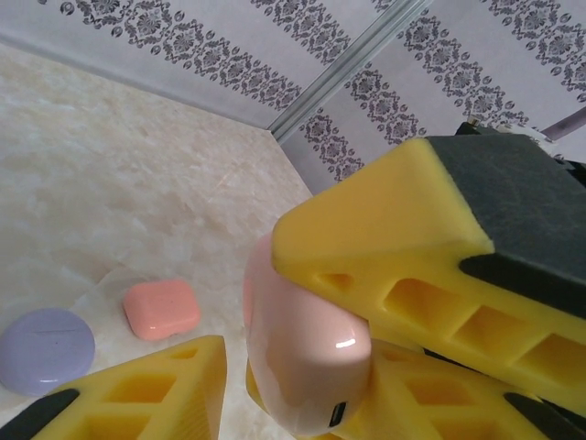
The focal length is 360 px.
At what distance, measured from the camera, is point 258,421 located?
0.978ft

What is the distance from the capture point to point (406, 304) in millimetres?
64

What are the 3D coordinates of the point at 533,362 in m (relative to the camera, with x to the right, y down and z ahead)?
(0.042, 0.024, 0.060)

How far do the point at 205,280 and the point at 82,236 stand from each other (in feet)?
0.386

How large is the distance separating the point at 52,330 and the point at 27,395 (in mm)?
34

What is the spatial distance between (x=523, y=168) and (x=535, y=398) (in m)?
0.041

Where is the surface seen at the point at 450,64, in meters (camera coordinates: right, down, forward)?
(0.300, -0.291, 0.656)

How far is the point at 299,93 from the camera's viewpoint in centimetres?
76.6

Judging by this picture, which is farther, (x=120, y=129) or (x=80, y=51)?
(x=80, y=51)

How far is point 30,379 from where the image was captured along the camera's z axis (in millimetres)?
186

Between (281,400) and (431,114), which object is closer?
(281,400)

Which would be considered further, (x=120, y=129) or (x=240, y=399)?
(x=120, y=129)

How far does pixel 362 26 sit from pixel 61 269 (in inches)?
26.44

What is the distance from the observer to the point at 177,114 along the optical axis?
513 millimetres

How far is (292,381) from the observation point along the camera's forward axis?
0.236 ft

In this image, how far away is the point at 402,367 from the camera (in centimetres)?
7.1

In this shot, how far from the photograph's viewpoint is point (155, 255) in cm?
32.5

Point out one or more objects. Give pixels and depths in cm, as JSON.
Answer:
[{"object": "round lavender case", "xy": [44, 349], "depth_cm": 19.7}, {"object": "orange-pink case", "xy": [161, 310], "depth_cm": 26.9}]
